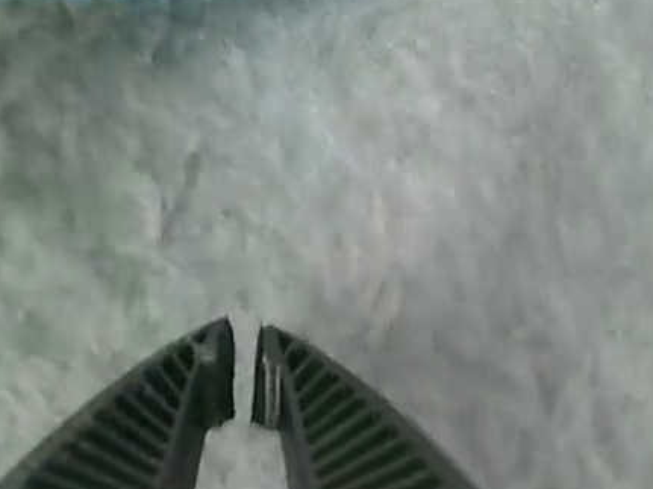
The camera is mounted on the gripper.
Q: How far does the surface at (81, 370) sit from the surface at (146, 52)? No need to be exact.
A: approximately 4 in
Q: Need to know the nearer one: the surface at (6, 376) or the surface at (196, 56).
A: the surface at (6, 376)
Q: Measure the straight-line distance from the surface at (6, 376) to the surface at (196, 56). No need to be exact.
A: approximately 4 in
